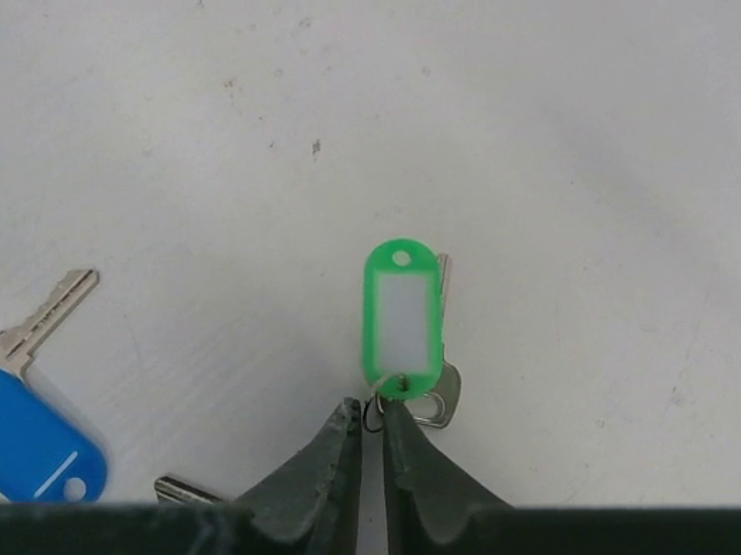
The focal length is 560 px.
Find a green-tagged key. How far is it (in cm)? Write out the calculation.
Location: (401, 278)
Opposite edges: (364, 318), (441, 318)
Apparent size = 441 - 364 = 77 px
Physical size ≈ 2.3 cm
Distance = focal length · physical size / apparent size = 560 · 2.3 / 77 = 16.7 cm
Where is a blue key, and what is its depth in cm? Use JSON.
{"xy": [12, 438], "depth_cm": 13.6}
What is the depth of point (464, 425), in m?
0.16
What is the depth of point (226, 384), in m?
0.15
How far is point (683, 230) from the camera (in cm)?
18.4
